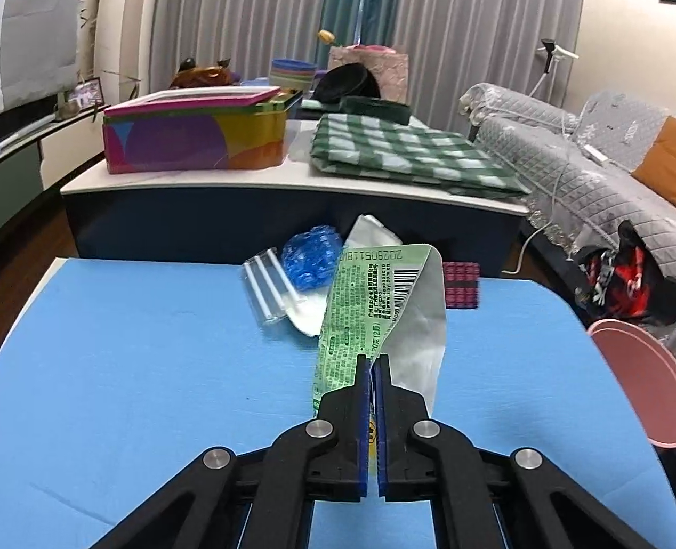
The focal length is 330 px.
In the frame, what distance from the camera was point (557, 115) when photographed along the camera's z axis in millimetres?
1397

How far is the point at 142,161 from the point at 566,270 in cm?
109.1

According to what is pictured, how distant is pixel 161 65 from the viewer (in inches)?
64.37

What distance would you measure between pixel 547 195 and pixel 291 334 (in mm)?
1049

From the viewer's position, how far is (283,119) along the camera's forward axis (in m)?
0.34

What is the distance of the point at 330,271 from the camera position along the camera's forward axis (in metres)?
0.31

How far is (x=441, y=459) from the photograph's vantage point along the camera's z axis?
6.3 cm

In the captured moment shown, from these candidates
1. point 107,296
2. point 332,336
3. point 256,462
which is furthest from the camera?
point 107,296

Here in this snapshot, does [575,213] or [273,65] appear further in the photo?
[575,213]

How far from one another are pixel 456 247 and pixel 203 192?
28.9cm

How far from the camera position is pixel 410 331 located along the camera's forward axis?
127 mm

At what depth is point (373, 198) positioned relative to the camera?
328 millimetres

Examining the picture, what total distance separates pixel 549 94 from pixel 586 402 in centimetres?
230.6

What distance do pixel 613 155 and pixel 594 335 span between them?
1440mm

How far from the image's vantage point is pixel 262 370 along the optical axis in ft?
0.85

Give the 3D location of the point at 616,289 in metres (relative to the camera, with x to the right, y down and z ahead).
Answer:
(0.147, 0.007, 0.128)

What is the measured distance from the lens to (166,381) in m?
0.23

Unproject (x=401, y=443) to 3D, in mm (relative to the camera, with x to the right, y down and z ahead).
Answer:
(15, 43, 74)

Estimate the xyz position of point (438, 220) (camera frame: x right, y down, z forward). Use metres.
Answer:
(0.109, -0.059, 0.345)

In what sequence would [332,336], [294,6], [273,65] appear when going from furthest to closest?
[294,6]
[273,65]
[332,336]

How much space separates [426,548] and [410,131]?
1.831ft

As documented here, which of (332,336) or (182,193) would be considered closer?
(332,336)

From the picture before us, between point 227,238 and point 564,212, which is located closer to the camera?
point 227,238
